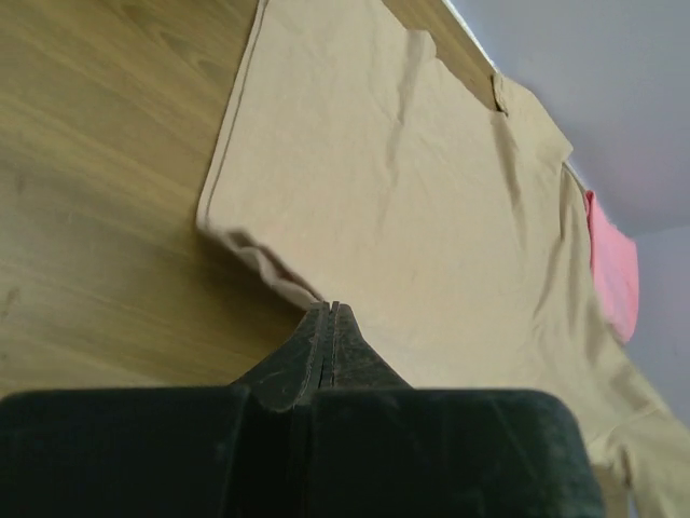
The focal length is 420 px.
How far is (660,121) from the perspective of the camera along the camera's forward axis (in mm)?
643

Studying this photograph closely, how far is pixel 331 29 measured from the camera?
1.253ft

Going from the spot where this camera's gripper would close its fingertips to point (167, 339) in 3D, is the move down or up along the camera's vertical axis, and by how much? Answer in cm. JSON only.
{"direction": "down", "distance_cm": 2.8}

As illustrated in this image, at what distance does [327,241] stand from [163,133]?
0.141m

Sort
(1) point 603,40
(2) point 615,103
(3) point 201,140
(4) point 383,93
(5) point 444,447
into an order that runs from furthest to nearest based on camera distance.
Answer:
(2) point 615,103 → (1) point 603,40 → (4) point 383,93 → (3) point 201,140 → (5) point 444,447

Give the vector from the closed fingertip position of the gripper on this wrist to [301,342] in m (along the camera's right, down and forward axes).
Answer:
(-0.006, 0.003, -0.046)

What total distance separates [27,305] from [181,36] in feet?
0.644

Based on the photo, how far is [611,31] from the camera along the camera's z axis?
0.538 meters

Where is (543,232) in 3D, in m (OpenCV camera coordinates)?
(0.291, -0.048, 0.624)

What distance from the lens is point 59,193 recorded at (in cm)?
22.2

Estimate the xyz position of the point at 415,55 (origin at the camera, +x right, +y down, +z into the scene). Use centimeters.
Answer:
(7.6, -23.4, 46.8)

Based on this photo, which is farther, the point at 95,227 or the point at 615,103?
the point at 615,103

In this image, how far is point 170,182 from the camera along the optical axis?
26.3cm

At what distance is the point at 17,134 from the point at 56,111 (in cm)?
2.4

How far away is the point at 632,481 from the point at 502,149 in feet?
1.858

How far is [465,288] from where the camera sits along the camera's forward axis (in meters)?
0.463

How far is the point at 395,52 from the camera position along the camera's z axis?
0.442 meters

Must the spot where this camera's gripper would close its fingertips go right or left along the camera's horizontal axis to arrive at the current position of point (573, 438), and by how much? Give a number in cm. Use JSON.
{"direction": "right", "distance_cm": 2.3}

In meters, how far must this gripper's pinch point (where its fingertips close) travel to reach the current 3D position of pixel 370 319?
0.213

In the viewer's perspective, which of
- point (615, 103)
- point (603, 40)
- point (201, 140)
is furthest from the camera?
point (615, 103)

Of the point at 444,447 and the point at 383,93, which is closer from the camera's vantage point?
the point at 444,447

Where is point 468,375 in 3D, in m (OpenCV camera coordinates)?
(0.127, 0.116, 0.444)

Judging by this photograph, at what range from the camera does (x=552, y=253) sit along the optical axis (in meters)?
0.634

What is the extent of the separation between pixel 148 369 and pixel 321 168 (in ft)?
0.655

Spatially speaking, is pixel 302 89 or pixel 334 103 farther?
pixel 334 103

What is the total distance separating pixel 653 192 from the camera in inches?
30.97
